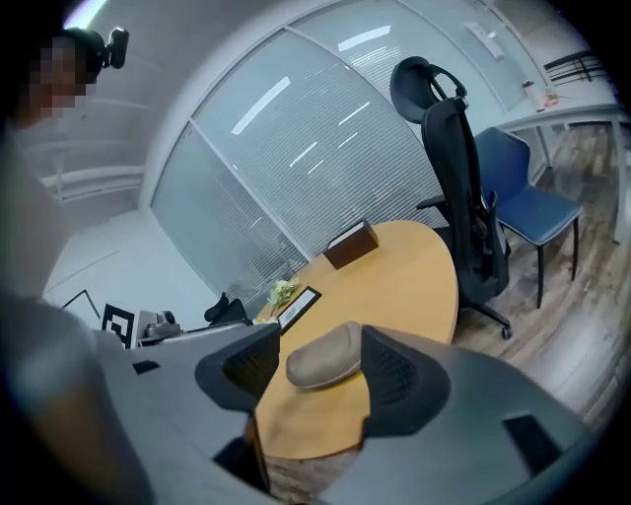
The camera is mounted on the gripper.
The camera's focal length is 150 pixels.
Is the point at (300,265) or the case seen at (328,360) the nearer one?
the case seen at (328,360)
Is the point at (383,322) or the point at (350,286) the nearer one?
the point at (383,322)
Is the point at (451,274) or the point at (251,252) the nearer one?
the point at (451,274)
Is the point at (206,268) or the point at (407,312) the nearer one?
the point at (407,312)
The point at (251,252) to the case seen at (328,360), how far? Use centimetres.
109.6 centimetres
